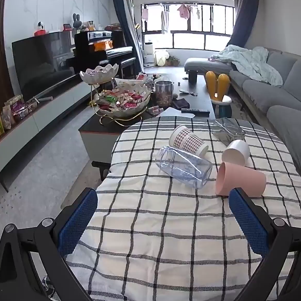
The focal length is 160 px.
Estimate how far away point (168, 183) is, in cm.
36.8
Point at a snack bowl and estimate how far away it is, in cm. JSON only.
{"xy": [123, 101], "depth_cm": 76.4}
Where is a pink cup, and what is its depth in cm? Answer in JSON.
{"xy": [241, 182], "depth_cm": 28.9}
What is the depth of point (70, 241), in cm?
6.1
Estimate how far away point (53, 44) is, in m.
1.383
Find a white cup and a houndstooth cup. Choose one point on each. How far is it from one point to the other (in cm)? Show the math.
White cup: at (236, 152), depth ≈ 36.1 cm
Houndstooth cup: at (188, 140), depth ≈ 41.2 cm
Offset across the image ≈ 11.7 cm
Depth offset = 41.2 - 36.1 = 5.1 cm
Distance = √(offset across the image² + depth offset²) = √(11.7² + 5.1²) = 12.8 cm
